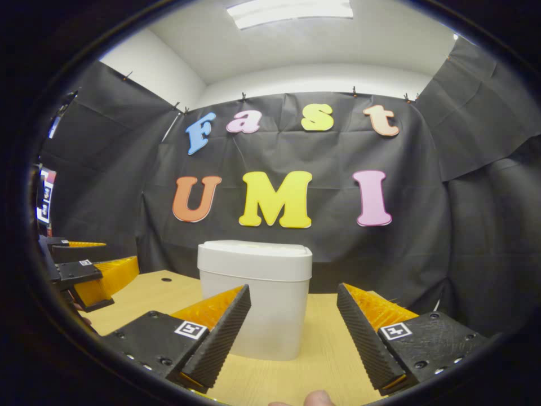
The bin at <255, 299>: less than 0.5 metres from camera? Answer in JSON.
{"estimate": true}
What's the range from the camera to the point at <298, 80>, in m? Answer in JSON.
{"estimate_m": 1.403}
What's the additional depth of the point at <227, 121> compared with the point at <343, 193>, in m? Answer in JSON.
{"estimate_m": 0.328}
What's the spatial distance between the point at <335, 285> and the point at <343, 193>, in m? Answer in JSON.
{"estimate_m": 0.492}
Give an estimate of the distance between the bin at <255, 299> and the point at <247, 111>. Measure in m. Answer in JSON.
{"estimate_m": 1.242}
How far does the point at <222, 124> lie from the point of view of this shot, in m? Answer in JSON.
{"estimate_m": 1.114}
